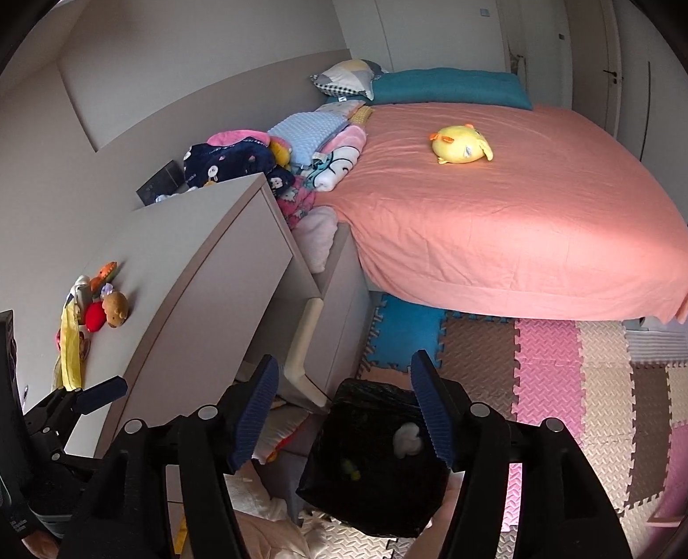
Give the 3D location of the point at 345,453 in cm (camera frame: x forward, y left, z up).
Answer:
(68.5, -0.6, -51.4)

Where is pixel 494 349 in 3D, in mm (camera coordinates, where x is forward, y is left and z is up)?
(819, -526, -238)

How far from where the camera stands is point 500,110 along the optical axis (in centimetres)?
117.0

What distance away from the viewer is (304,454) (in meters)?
0.746

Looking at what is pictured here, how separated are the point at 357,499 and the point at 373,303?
2.354 ft

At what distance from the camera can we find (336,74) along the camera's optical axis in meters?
1.398

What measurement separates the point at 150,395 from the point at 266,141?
654 mm

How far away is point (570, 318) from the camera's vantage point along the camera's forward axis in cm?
71.6

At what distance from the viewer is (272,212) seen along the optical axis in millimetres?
434

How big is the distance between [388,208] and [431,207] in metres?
0.121

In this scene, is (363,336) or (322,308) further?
(363,336)

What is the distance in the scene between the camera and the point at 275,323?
23.45 inches

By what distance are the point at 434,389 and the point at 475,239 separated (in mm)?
695

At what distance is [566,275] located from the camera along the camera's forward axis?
618 millimetres

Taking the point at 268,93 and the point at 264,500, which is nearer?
the point at 264,500

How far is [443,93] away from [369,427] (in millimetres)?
1813

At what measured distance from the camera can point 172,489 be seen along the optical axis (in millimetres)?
217

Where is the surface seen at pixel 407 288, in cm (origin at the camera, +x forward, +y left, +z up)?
(89.1, -21.4, -3.0)

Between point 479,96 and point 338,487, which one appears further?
point 479,96

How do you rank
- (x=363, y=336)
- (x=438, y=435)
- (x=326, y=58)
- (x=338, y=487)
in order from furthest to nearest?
1. (x=326, y=58)
2. (x=363, y=336)
3. (x=338, y=487)
4. (x=438, y=435)

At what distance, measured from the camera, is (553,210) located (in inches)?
22.35

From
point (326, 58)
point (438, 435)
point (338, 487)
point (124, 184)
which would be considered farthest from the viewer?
point (326, 58)

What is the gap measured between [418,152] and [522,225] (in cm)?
49.8
